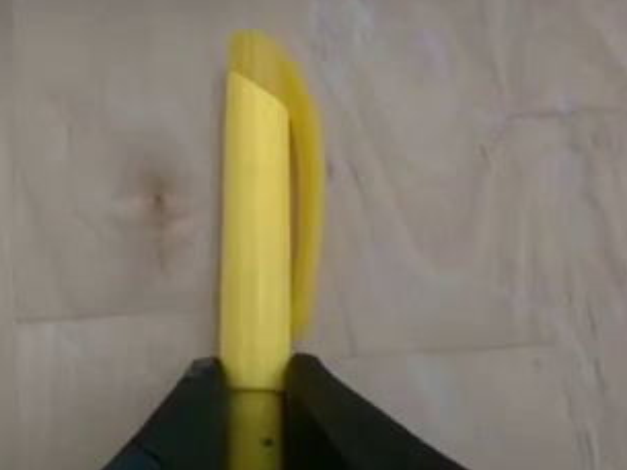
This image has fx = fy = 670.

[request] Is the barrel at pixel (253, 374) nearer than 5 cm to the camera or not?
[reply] No
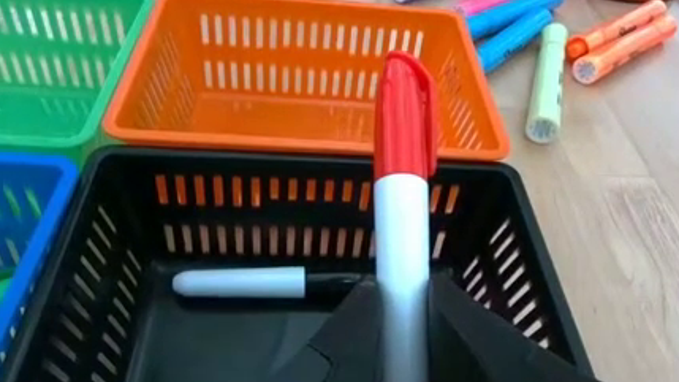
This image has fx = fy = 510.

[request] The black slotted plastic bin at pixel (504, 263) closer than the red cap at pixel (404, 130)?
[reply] No
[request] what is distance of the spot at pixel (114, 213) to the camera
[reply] 18.1 cm
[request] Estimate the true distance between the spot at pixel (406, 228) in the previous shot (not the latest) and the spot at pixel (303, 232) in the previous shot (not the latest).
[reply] 1.9 cm
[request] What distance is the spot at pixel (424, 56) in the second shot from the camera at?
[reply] 27.7 cm
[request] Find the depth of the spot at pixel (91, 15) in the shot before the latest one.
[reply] 12.7 cm
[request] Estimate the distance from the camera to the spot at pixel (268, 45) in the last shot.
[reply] 27.1 cm
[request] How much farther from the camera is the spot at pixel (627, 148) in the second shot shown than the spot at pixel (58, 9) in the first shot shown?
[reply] 17.1 cm
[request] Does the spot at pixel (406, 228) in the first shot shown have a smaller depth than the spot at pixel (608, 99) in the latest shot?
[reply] Yes
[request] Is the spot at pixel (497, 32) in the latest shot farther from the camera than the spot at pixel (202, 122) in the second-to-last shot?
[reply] Yes
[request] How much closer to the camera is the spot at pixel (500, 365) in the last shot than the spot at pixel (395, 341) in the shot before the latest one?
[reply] 5.5 cm
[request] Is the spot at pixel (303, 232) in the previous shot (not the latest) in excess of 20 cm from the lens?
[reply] No
